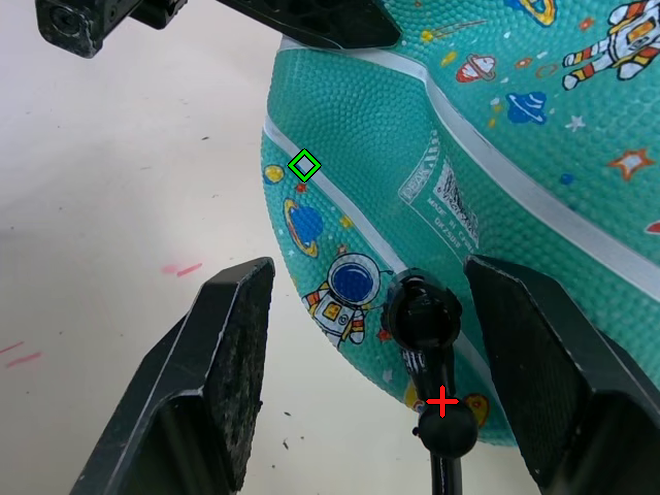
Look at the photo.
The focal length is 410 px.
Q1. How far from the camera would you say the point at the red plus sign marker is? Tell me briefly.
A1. Close to 9.8 centimeters.

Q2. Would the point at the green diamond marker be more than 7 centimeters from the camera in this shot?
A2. Yes

